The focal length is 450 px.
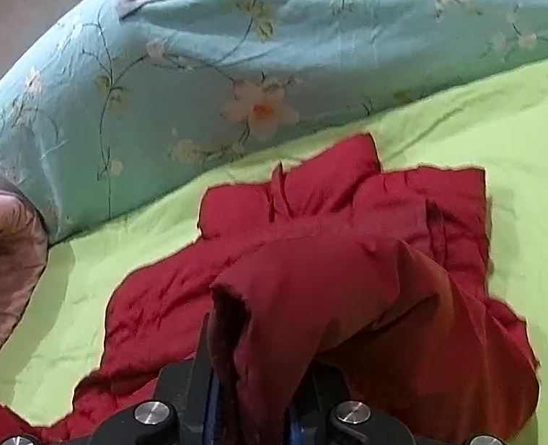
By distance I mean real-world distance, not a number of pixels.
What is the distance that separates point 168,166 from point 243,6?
0.302 meters

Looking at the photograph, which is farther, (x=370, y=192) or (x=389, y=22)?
(x=389, y=22)

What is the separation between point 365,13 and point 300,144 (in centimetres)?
22.0

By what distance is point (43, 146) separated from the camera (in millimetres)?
739

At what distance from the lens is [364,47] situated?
55.8 cm

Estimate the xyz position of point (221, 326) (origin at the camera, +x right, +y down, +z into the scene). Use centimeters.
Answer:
(-1.1, 2.3, 9.4)

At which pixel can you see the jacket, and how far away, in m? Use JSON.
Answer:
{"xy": [382, 287], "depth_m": 0.103}

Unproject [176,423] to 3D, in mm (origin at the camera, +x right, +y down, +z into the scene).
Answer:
(-17, 37, 74)

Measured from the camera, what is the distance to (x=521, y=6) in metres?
0.483

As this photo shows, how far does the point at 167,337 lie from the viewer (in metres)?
0.429

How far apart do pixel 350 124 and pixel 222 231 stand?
245 millimetres

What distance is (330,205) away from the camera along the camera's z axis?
510 mm

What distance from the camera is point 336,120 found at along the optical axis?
63.8 cm

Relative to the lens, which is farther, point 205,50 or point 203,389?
point 205,50

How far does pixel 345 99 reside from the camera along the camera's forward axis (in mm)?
611

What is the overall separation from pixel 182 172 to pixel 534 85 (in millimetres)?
567

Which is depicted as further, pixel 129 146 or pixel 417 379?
pixel 129 146

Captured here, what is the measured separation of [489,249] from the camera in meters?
0.392
